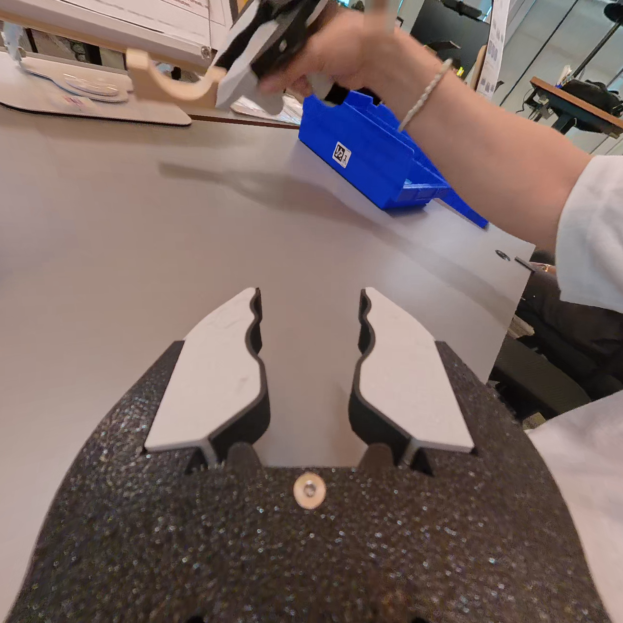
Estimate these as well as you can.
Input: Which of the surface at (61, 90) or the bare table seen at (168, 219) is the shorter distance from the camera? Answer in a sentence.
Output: The bare table seen at (168, 219) is the nearer one.
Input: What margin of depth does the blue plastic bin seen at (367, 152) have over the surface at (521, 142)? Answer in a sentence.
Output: The blue plastic bin seen at (367, 152) is farther by 0.187 meters.
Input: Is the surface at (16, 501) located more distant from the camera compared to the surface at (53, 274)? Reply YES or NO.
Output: NO
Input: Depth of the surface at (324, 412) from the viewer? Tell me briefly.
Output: Maybe 0.195 meters.
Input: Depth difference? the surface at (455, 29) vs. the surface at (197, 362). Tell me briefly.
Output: Estimated 4.796 meters.
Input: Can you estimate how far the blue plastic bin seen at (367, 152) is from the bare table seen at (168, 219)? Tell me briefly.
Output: About 0.359 meters apart.
